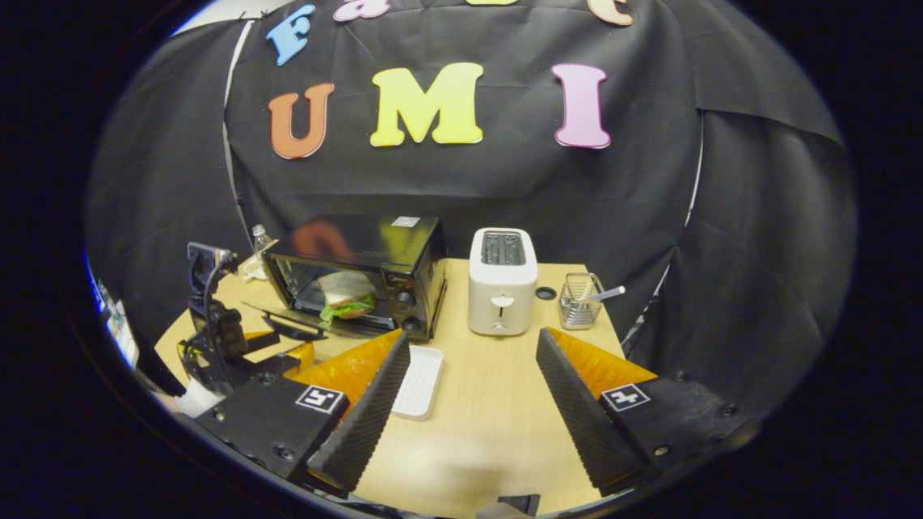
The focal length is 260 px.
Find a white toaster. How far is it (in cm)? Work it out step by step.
Location: (504, 267)
Edges: (468, 281), (535, 282)
Span in the image = √((535 - 468)² + (282 - 281)²) = 67 px
Physical span ≈ 11.3 cm
Depth = focal length × physical span / span in the image = 260 × 11.3 / 67 = 43.9 cm
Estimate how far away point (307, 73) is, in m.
0.666
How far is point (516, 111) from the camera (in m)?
0.671
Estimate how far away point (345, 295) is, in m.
0.455
